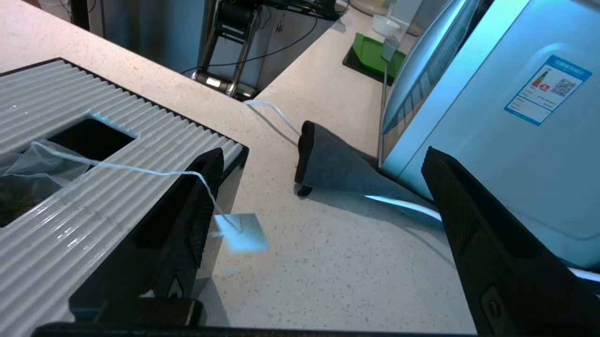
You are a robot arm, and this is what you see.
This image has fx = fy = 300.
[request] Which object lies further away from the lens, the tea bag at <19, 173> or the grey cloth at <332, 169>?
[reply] The grey cloth
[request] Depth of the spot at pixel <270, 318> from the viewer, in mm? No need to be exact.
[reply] Roughly 258 millimeters
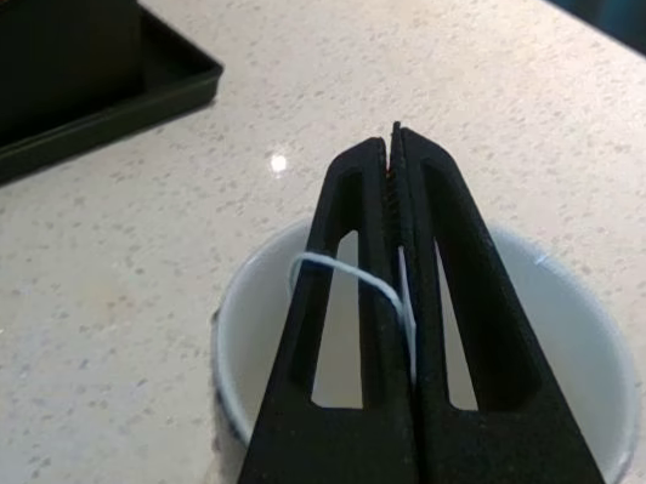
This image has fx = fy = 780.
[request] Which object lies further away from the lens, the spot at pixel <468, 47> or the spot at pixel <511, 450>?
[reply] The spot at pixel <468, 47>
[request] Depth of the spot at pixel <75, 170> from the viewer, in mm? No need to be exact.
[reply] Roughly 348 millimeters
